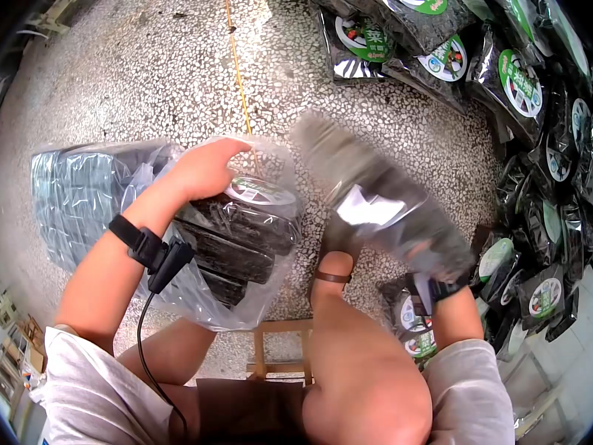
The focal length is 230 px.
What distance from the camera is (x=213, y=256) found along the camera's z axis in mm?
326

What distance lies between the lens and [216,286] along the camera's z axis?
348 millimetres

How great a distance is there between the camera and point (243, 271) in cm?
33.8

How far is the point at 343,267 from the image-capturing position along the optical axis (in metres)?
0.496

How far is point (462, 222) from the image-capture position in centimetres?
49.7

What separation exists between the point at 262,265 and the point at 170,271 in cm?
13.8

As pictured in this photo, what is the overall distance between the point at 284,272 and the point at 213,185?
349 mm

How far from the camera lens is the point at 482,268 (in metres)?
0.487

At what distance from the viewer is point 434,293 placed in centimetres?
28.6

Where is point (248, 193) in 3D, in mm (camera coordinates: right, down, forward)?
(-70, -42, 326)

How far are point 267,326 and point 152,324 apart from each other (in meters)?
0.479

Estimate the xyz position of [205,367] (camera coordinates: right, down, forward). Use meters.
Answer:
(-0.384, 0.595, 0.752)

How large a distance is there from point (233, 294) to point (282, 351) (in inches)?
17.98

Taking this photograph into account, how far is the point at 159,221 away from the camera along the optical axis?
0.669ft

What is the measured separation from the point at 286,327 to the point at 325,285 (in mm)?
238

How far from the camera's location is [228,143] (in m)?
0.283

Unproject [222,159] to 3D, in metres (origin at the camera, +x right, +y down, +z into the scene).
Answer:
(-0.092, -0.079, 0.264)
